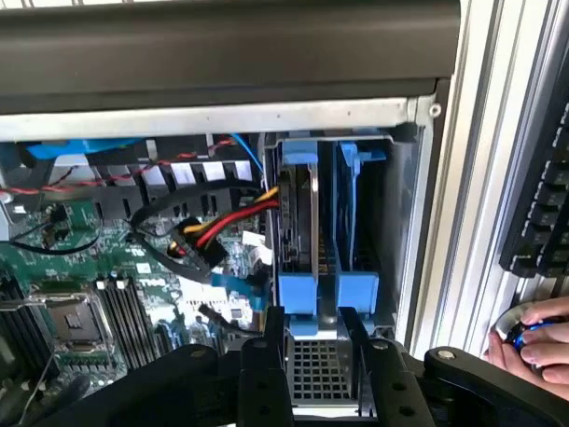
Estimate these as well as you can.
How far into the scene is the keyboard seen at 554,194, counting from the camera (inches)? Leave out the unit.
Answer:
12.0
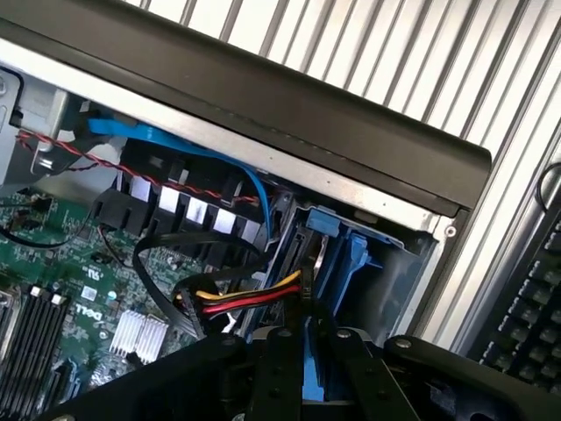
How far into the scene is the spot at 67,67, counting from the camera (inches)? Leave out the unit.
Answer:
6.2
